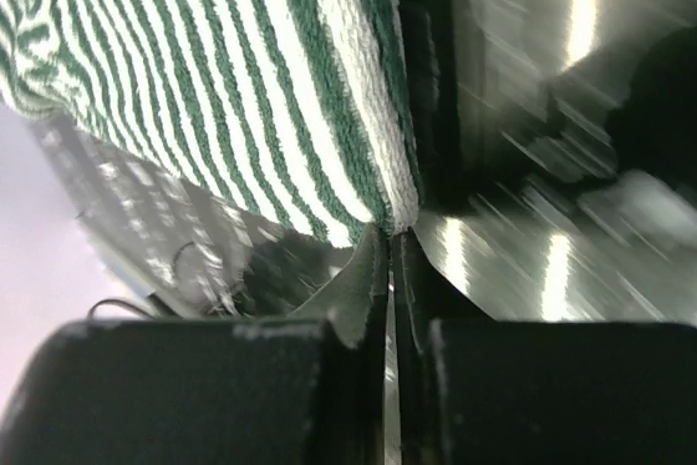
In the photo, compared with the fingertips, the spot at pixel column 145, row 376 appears lower.
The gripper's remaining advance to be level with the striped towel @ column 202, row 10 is 5.5 centimeters.
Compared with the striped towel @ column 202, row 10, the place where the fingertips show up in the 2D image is lower.
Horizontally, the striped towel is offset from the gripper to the left.
